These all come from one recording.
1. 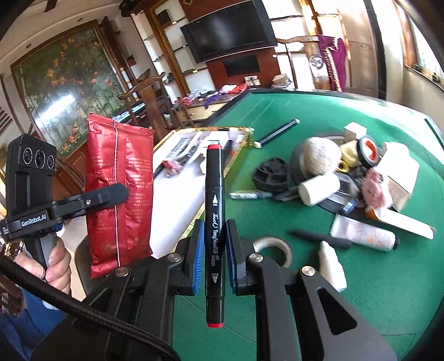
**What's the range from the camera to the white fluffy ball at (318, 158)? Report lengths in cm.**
20.9

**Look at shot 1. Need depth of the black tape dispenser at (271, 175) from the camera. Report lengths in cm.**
25.1

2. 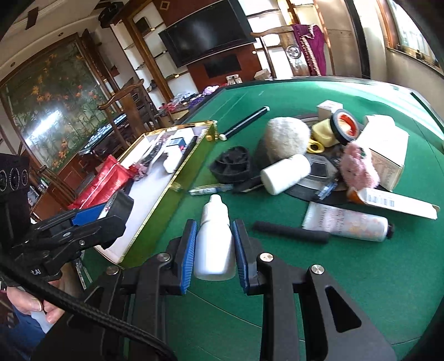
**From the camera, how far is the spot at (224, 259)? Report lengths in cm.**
9.0

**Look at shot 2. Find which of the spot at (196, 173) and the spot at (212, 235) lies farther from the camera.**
spot at (196, 173)

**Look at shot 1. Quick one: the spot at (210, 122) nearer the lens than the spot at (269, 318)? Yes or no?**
No.

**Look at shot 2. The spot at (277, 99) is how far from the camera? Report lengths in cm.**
41.0

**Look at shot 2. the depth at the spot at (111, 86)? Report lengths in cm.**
243.8

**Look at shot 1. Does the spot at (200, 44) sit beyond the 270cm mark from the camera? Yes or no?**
No.

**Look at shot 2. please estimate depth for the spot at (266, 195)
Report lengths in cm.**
21.0

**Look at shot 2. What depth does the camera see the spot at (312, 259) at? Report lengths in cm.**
13.2

